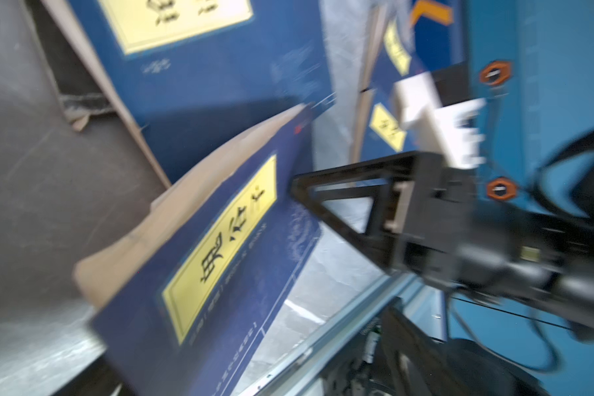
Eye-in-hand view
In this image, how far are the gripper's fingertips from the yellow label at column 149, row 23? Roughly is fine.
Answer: Approximately 6 inches.
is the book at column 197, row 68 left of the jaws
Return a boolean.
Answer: True
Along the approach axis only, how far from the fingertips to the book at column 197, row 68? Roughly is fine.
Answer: The book at column 197, row 68 is 4 inches ahead.
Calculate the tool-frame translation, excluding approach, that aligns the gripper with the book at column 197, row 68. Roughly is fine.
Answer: It's 2 inches to the left and 4 inches up in the gripper's frame.
